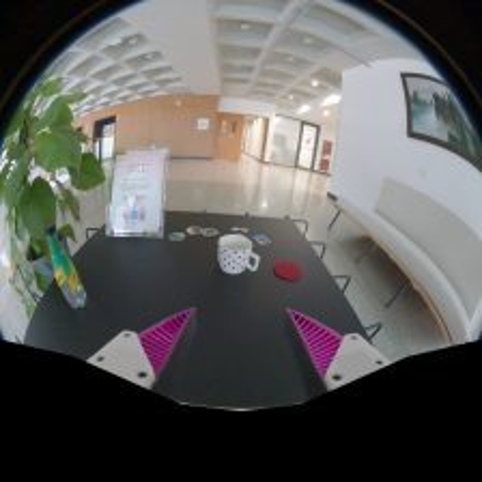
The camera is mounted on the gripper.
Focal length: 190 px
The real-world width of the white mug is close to 4.1 inches.
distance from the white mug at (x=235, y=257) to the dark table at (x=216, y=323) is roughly 7.3 inches
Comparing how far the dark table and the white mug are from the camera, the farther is the white mug.
